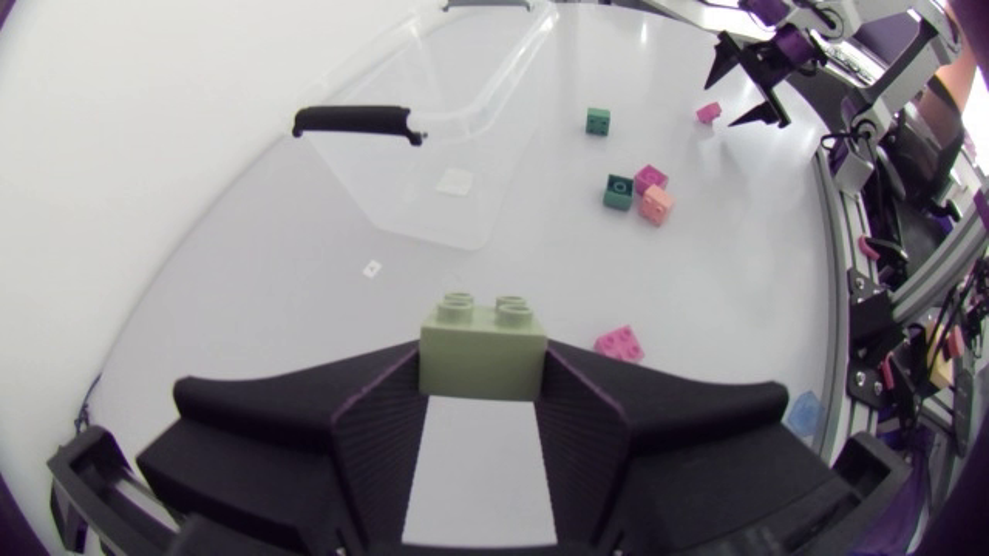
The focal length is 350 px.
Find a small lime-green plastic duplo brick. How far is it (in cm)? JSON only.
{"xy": [482, 342], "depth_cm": 8.8}
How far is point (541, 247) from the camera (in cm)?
34.8
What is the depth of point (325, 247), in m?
0.384
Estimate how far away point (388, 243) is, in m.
0.375
